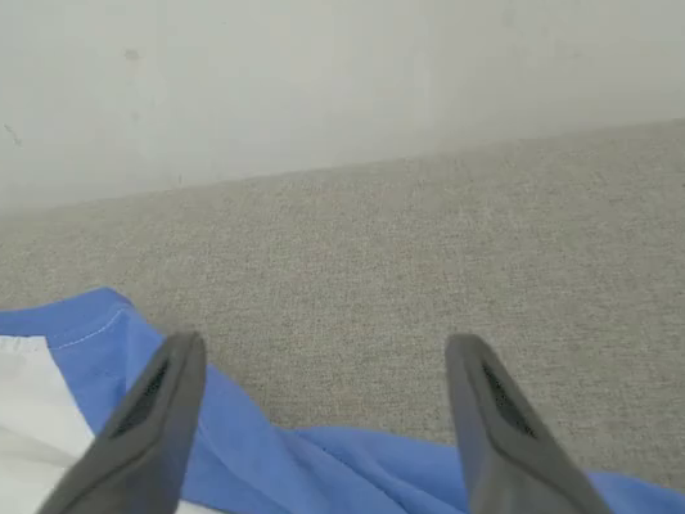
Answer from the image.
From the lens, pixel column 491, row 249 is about 29.8 cm away.
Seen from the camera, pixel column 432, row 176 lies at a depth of 36.1 cm.
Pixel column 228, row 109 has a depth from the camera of 49.6 cm.
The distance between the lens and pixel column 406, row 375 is 24.5 cm.
